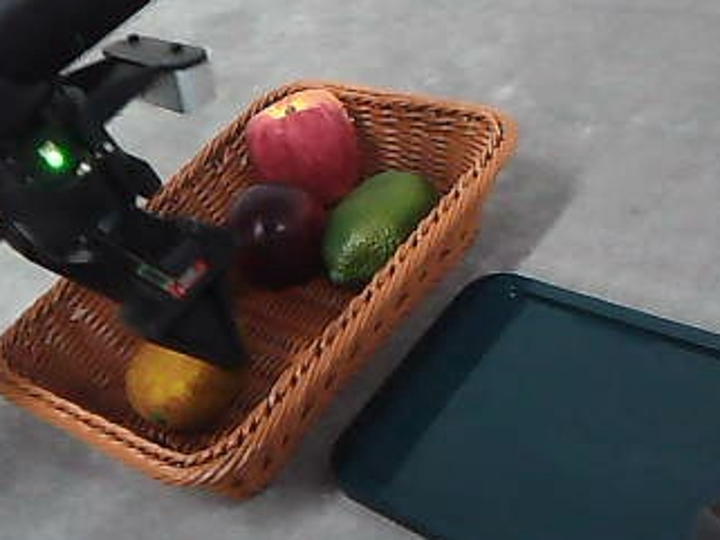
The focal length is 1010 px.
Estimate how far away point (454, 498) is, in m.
0.475
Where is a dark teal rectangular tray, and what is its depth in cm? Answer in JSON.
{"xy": [555, 435], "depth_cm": 48.4}
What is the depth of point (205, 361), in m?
0.504
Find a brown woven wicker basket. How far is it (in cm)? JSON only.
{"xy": [70, 361], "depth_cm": 58.6}
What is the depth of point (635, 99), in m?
0.665
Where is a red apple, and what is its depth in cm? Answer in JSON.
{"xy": [299, 137], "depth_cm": 60.8}
